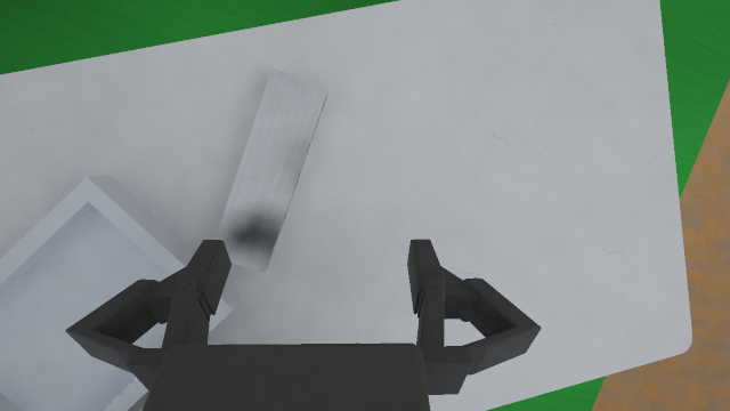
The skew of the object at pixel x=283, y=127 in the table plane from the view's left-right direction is 70 deg.
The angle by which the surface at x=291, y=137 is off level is 0 deg.
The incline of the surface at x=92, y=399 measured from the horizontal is 0 deg.
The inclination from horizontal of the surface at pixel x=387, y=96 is 0 deg.
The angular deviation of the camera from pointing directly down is 9 deg.
